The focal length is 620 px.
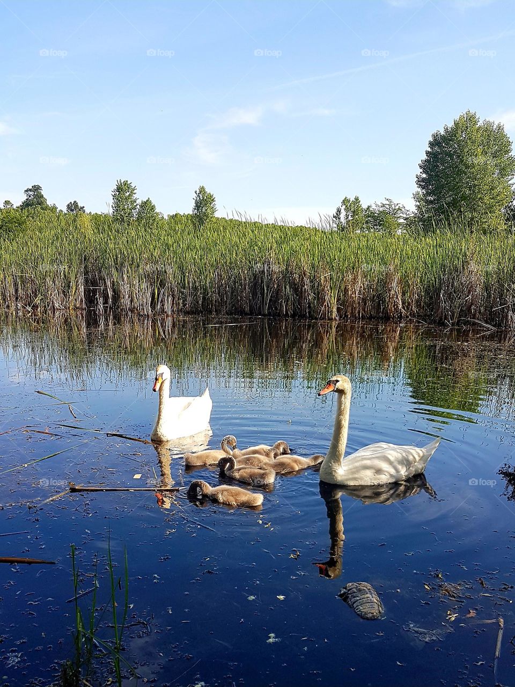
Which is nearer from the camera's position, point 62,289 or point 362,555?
point 362,555

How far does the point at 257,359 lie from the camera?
13.4 meters

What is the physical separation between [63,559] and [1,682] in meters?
1.36

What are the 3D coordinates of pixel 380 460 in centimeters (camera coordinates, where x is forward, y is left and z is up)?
(639, -127, -122)

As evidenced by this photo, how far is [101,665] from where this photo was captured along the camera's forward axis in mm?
3535

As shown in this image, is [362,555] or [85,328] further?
[85,328]

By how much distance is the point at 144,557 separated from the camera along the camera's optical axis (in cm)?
474

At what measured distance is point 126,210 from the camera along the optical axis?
3634 centimetres

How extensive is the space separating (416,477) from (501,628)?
112 inches

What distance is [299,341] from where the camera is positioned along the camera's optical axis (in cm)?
1622

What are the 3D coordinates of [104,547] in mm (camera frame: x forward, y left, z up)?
(4891, 1213, -1623)

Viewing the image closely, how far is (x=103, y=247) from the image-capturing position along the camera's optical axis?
23812mm

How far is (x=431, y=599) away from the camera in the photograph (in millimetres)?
4266

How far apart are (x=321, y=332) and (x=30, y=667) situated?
590 inches

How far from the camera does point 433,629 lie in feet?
12.8

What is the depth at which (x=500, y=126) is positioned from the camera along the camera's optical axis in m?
60.7

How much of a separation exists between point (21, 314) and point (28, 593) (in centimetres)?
1873

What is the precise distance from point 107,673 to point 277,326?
52.6 ft

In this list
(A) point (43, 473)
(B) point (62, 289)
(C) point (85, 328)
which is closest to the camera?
(A) point (43, 473)

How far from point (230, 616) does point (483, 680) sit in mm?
1556

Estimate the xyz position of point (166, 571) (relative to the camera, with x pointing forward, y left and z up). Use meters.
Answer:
(4.55, 0.68, -1.68)

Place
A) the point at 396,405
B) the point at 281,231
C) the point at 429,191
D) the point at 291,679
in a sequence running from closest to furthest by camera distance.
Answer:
the point at 291,679 → the point at 396,405 → the point at 281,231 → the point at 429,191

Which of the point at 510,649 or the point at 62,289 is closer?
the point at 510,649
